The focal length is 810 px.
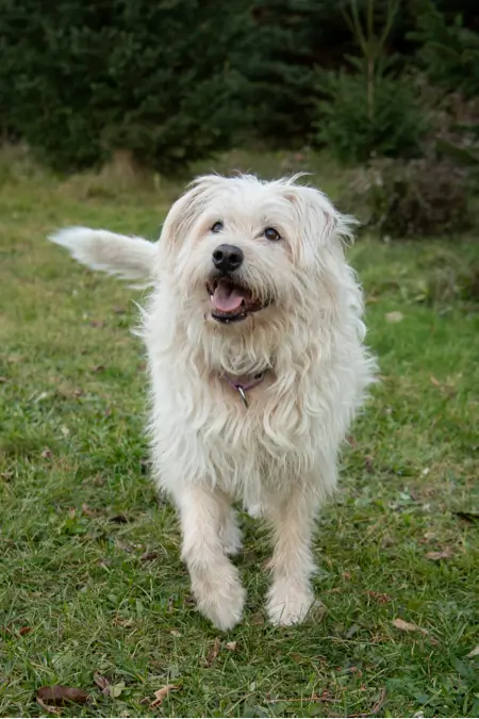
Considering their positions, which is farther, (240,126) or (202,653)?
(240,126)

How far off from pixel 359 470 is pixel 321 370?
1333 mm

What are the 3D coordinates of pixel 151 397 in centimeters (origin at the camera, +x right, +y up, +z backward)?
(-38, -16, -349)

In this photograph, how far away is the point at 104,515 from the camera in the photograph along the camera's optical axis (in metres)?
3.53

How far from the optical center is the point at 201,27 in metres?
11.2

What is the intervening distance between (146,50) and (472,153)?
5.44 m

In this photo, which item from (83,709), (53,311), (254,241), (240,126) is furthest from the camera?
(240,126)

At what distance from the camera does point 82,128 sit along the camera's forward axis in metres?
11.4

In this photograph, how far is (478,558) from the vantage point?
10.6 feet

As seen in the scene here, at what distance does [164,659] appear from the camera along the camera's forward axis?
8.66 ft

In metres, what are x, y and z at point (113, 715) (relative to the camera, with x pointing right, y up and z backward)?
(-0.36, -1.02, -2.35)

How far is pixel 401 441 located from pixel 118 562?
1.81 metres

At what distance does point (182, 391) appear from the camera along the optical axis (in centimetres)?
293

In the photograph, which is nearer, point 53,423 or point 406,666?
point 406,666

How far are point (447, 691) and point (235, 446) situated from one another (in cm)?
103

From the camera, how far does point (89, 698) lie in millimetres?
2412

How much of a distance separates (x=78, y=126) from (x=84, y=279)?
15.5 ft

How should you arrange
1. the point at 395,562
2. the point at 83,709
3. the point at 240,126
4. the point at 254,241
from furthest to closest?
the point at 240,126, the point at 395,562, the point at 254,241, the point at 83,709

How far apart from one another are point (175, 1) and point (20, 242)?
171 inches

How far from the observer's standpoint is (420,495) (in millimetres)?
3859

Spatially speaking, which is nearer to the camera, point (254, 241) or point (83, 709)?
point (83, 709)

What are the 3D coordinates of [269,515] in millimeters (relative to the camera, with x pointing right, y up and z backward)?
(120, -615, -3225)

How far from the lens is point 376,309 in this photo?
6465mm
